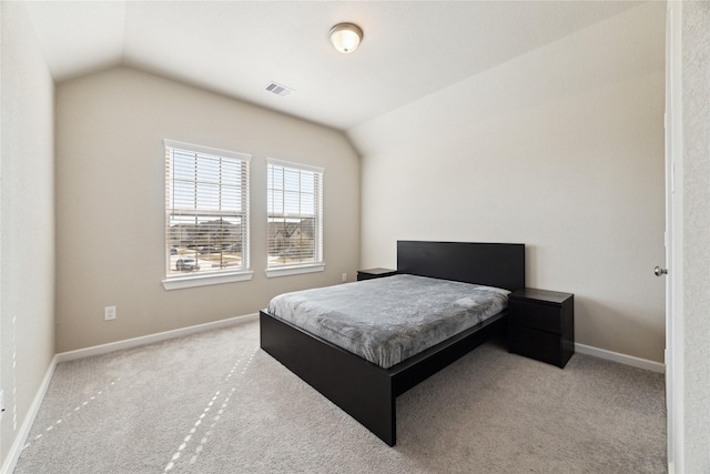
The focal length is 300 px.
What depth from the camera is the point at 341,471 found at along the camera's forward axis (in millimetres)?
1494

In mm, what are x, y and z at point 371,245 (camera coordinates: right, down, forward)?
(273, 151, 5062)

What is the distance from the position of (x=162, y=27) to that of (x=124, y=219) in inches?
69.7

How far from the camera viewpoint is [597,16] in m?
2.28

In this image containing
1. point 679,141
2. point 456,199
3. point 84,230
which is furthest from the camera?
point 456,199

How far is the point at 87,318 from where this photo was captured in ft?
9.11

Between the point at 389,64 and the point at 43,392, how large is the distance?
388 centimetres

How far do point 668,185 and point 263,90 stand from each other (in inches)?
141

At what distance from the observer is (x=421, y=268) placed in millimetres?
4145

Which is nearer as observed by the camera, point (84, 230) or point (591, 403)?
point (591, 403)

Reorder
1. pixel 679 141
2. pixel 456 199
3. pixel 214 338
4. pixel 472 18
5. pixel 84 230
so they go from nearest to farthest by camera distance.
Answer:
pixel 679 141 < pixel 472 18 < pixel 84 230 < pixel 214 338 < pixel 456 199

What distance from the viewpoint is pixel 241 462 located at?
1.55 m

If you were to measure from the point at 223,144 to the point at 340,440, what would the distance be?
331 cm

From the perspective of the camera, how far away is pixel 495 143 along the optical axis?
3.48m

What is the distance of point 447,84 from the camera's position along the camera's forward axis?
330 cm

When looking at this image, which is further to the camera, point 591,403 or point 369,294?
point 369,294

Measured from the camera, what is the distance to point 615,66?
2570 mm

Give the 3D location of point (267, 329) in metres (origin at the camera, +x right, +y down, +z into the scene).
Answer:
(-0.82, 0.87, 2.81)

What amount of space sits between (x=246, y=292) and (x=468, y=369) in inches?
107

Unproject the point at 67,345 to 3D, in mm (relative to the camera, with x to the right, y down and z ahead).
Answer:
(-2595, 980, 2689)

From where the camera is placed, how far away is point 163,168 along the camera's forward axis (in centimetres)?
318

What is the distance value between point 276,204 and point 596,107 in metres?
3.69

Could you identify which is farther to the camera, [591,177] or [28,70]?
[591,177]
